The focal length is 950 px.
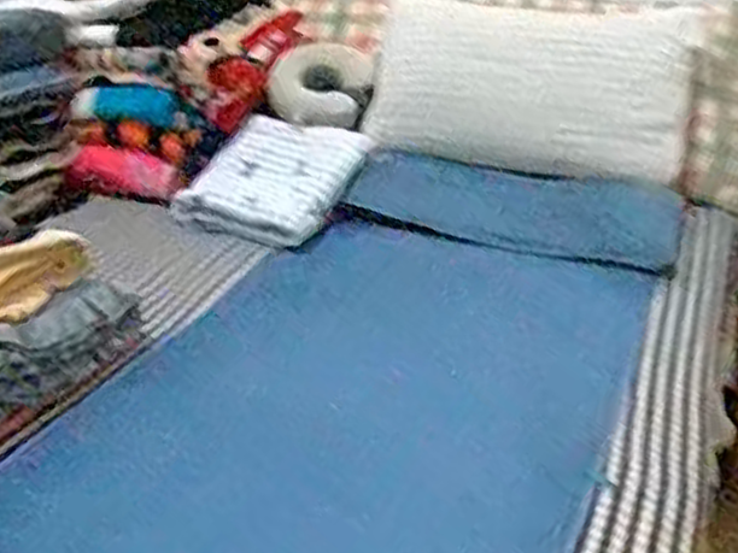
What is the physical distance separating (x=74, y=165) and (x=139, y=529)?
1001mm

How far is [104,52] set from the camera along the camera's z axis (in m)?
1.850

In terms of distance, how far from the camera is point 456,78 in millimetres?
2038

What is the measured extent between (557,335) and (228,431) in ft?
1.863

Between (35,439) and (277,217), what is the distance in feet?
2.453

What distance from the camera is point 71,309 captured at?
4.198 ft

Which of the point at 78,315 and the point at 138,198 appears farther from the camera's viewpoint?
the point at 138,198

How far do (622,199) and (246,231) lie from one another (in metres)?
0.777

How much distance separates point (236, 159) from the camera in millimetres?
1827

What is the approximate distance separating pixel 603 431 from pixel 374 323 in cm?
39.2

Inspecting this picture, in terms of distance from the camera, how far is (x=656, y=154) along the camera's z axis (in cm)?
200.3

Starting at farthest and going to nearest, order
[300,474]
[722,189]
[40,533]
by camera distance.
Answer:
[722,189]
[300,474]
[40,533]

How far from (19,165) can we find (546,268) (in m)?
1.029

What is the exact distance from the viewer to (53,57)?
5.947ft

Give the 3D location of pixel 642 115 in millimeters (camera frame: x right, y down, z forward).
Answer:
(559, -335, 1987)

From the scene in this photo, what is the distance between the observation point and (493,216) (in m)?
1.908

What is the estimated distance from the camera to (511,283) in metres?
1.682

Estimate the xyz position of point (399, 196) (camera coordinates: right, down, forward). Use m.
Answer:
(0.061, -0.162, 1.920)

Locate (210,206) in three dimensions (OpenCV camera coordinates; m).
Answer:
(-0.297, -0.131, 1.748)

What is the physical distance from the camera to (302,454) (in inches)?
49.19

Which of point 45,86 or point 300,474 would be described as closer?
point 300,474

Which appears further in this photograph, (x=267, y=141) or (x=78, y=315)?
(x=267, y=141)

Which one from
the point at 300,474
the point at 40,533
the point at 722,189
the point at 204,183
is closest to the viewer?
the point at 40,533
